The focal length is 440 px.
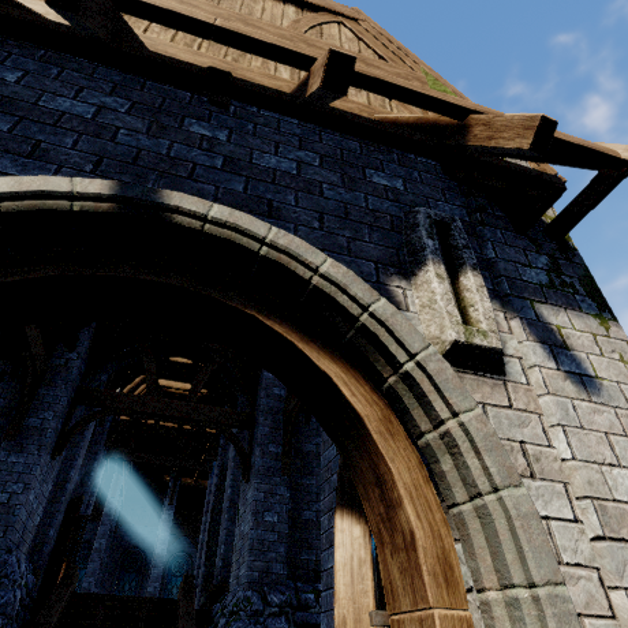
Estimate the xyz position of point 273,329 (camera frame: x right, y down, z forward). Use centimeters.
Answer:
(-22, 8, 240)

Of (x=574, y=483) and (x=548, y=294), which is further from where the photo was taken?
(x=548, y=294)

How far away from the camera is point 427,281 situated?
2816mm

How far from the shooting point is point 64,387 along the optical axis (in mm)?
9726

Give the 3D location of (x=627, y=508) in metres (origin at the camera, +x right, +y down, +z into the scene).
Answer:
(1.56, 0.96, 2.33)

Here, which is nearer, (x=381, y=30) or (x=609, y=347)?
(x=609, y=347)

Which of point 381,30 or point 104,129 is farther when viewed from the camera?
point 381,30

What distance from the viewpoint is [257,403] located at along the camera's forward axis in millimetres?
11629

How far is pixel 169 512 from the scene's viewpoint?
23935 millimetres

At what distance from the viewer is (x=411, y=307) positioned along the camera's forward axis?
276 centimetres

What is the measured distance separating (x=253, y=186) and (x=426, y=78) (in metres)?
3.42

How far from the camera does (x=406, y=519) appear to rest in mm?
2061

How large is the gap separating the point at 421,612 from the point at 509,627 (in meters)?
0.35

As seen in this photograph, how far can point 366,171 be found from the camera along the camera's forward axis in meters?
3.55

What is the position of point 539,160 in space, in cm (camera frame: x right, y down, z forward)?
(185, -127, 362)

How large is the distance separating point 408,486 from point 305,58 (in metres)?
2.43

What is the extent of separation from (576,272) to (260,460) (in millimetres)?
8375

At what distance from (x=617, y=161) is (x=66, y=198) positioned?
11.7 feet

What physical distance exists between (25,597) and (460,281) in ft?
36.5

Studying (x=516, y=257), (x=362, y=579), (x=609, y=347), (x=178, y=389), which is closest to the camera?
(x=362, y=579)

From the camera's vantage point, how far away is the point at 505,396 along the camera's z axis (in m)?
2.57

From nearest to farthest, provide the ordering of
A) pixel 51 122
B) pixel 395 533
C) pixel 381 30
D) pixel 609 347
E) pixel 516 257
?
pixel 395 533, pixel 51 122, pixel 609 347, pixel 516 257, pixel 381 30

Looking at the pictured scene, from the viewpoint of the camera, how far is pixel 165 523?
23580 millimetres
